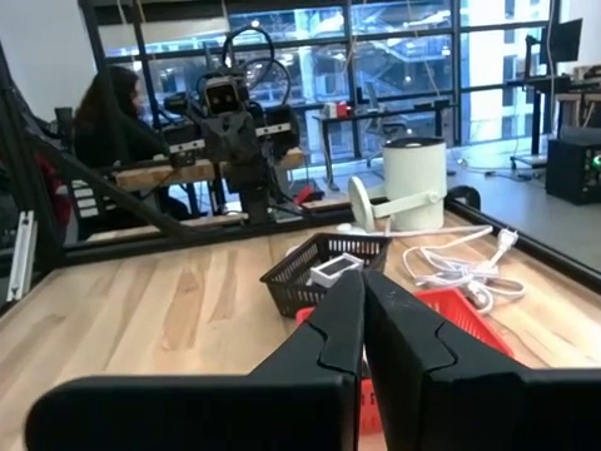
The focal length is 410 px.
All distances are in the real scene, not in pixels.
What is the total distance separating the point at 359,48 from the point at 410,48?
0.595 metres

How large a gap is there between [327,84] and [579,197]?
2802 mm

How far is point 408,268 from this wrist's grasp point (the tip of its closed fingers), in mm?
448

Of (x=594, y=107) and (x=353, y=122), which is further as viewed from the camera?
(x=353, y=122)

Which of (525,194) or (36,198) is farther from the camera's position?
(525,194)

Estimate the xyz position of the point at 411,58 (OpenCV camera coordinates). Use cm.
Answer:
(128.7, -193.5, 458.4)

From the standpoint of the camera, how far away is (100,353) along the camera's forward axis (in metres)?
0.459

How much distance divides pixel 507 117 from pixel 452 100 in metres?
0.758

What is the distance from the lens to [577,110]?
3.267 m

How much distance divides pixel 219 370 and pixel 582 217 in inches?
123.20

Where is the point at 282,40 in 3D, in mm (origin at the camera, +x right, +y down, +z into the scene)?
(-190, -2013, 4416)

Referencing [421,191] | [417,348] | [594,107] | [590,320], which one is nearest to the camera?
[417,348]

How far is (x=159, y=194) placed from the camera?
1.795 meters

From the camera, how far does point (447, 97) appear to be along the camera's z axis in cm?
474.1

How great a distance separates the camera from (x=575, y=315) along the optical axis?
1.323ft

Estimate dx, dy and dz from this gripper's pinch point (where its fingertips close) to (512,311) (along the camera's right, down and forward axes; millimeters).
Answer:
(213, 76, 318)

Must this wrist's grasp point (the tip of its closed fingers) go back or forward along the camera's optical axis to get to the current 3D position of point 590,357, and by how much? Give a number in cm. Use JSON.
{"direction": "forward", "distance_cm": 23.5}

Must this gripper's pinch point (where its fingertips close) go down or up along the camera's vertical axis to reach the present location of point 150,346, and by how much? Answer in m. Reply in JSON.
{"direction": "down", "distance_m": 0.116}

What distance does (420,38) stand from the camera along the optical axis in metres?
4.543

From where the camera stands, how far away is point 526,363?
350mm

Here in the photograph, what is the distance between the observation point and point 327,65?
4.516 meters

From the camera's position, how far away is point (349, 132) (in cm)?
449.5

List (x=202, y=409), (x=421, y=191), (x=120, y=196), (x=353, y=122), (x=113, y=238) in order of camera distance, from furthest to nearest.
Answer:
1. (x=353, y=122)
2. (x=113, y=238)
3. (x=120, y=196)
4. (x=421, y=191)
5. (x=202, y=409)

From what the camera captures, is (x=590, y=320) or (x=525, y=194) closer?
(x=590, y=320)

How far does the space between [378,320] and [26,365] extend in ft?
1.644

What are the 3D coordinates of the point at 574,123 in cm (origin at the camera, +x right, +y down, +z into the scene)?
(241.8, -90.2, 338.2)

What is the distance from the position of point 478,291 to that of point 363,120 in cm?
423.8
